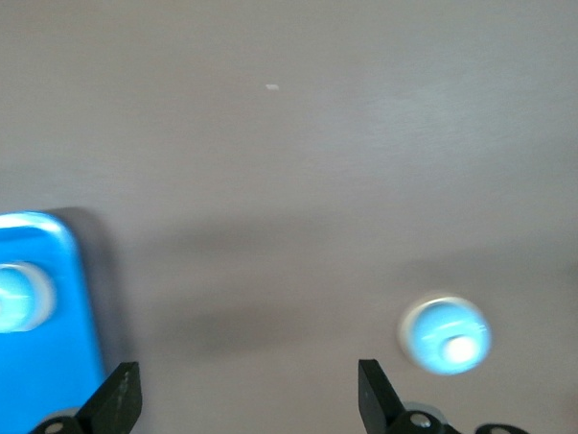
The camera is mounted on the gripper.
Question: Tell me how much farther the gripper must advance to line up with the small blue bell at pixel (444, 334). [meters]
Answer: Roughly 0.119 m.

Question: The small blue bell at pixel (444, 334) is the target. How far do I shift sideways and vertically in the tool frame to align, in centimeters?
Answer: The gripper should go 14.5 cm to the right and 3.4 cm down.

